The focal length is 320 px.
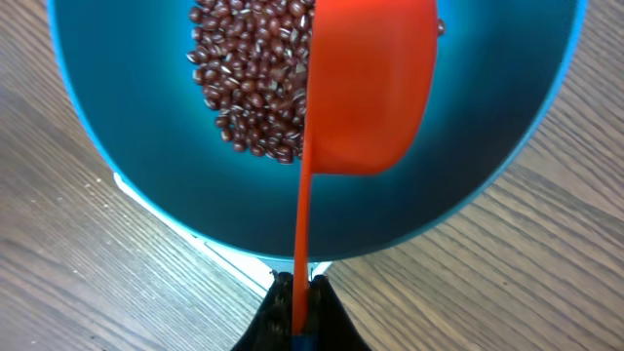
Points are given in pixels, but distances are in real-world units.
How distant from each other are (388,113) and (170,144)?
0.322 ft

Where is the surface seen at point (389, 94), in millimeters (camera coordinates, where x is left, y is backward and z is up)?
(-22, -89, 23)

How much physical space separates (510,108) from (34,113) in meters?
0.300

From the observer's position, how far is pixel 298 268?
7.7 cm

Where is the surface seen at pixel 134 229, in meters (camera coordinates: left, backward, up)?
(0.131, -0.235, -0.041)

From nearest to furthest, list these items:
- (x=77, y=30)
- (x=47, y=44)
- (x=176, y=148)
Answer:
(x=77, y=30), (x=176, y=148), (x=47, y=44)

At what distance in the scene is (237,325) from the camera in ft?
0.771

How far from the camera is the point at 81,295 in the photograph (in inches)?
9.95

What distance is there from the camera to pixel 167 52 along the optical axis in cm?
15.0

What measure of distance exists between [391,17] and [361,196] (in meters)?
0.074

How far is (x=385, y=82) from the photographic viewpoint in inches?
3.46

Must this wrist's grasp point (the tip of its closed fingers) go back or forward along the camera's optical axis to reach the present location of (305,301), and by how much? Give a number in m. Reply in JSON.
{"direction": "back", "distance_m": 0.023}

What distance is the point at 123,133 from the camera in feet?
0.402

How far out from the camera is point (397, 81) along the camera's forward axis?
3.46 inches

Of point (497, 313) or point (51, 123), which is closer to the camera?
point (497, 313)

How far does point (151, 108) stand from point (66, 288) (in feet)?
0.684

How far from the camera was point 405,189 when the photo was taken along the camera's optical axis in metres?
0.126

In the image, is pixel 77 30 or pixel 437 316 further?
pixel 437 316

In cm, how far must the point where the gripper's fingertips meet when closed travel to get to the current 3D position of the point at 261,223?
4.0

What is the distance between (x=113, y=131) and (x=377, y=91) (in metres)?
0.098

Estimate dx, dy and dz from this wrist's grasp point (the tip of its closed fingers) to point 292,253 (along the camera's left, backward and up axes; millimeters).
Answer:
(6, -15, 7)

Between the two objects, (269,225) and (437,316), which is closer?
(269,225)

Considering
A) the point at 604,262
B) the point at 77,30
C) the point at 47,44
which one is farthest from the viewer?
the point at 47,44

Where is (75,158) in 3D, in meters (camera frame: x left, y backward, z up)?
(0.174, -0.233, 0.012)

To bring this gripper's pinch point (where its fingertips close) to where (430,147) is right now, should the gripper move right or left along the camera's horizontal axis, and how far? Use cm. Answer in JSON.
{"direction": "right", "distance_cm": 5.1}

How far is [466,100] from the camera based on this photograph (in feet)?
0.416

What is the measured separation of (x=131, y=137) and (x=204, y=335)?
18.1cm
